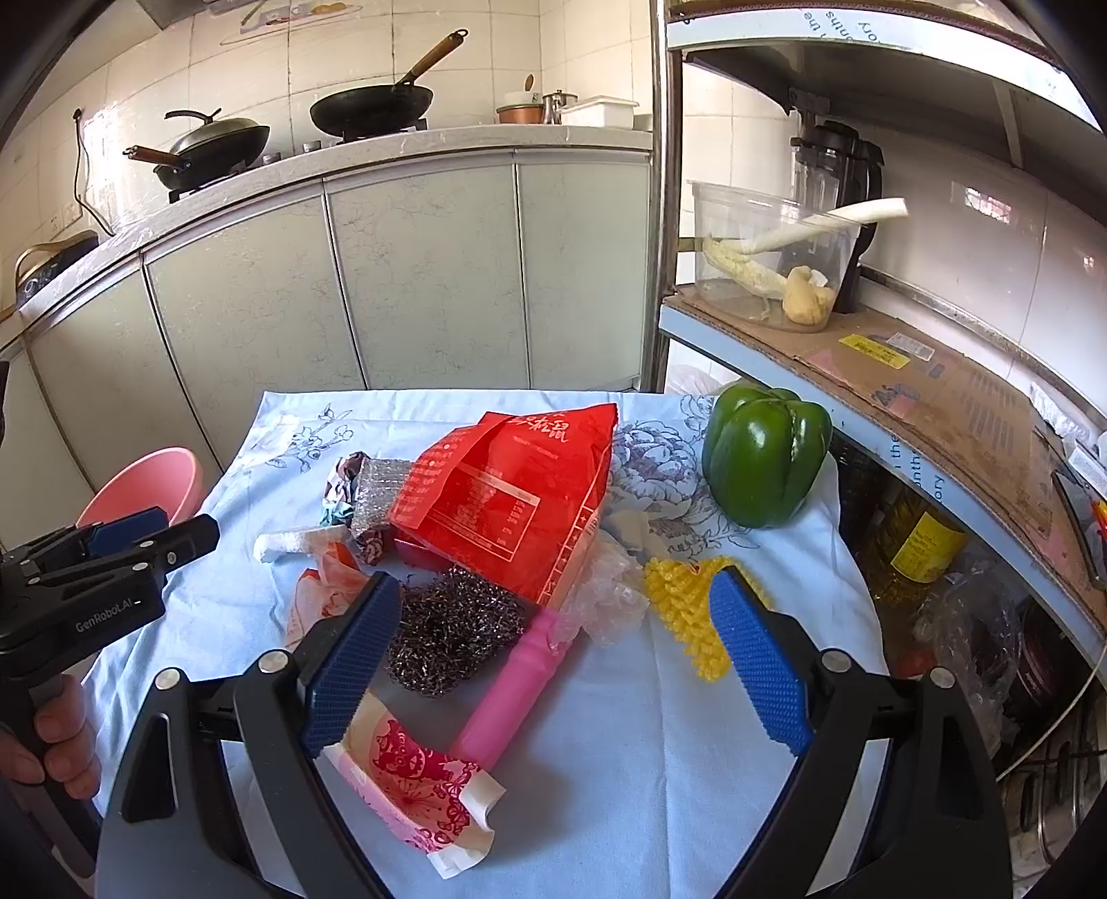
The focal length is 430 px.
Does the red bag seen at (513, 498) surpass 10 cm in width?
No

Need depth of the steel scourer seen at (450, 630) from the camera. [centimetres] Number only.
18.4

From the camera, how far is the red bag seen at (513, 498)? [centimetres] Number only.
17.0

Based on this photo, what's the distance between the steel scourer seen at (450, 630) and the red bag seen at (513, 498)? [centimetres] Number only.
7.4

